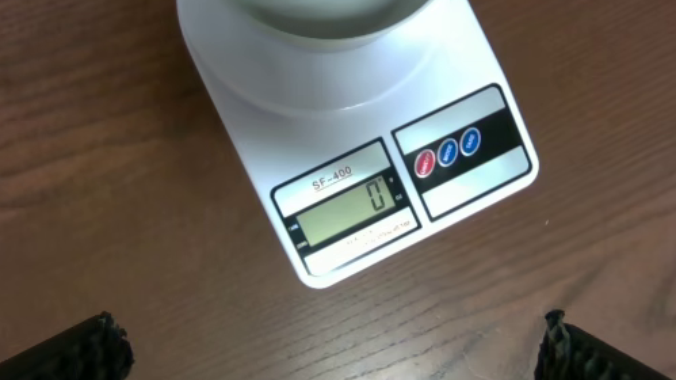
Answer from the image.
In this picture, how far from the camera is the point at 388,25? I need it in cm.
19.1 centimetres
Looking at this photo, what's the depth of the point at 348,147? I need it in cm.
23.8 centimetres
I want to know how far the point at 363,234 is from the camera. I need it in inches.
9.5 inches
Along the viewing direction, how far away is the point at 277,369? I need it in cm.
25.1 centimetres
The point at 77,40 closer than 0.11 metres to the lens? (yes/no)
no
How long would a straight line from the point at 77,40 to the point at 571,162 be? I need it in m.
0.302 metres
